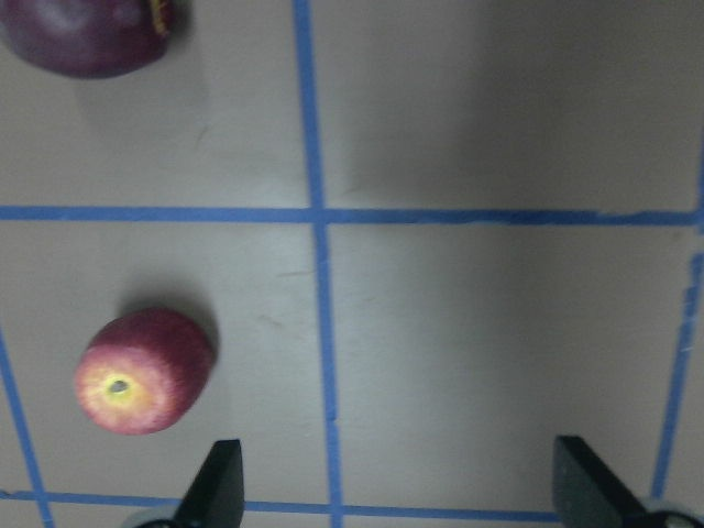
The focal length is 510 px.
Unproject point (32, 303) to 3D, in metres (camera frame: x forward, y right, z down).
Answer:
(0.356, -0.226, 0.026)

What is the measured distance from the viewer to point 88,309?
0.356m

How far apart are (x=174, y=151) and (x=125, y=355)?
5.05 inches

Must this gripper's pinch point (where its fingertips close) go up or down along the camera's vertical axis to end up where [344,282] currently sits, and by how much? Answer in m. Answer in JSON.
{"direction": "up", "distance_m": 0.047}

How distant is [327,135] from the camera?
1.019ft

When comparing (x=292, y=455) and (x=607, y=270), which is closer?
(x=607, y=270)

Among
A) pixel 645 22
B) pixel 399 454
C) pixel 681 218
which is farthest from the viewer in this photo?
pixel 399 454

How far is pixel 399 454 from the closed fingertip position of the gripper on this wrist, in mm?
237

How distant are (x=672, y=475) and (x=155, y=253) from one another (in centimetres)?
40.3

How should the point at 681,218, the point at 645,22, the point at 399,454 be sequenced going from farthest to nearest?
1. the point at 399,454
2. the point at 681,218
3. the point at 645,22

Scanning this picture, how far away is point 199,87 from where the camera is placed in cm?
30.6

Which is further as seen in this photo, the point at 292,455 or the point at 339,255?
the point at 292,455

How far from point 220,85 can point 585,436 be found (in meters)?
0.344

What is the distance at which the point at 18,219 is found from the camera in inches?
13.28

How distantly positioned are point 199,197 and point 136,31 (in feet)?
0.342

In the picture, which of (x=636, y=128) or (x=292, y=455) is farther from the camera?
(x=292, y=455)

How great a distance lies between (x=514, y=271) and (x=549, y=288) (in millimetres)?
26

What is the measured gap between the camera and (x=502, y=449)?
37.5 cm

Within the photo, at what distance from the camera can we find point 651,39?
0.285 m

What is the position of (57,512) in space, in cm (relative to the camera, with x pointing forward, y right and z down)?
(41.6, -24.4, 20.2)

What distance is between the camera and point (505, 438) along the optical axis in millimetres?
371

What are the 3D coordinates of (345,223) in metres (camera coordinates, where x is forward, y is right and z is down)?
(0.327, -0.006, -0.027)

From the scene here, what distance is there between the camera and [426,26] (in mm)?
289

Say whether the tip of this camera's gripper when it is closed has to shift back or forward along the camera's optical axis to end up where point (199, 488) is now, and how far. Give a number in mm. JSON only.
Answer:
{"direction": "back", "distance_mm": 41}

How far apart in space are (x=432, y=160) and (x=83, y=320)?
0.868 feet

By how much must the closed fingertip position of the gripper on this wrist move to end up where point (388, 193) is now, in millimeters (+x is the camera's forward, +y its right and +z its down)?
(159, 9, -103)

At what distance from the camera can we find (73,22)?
0.781 feet
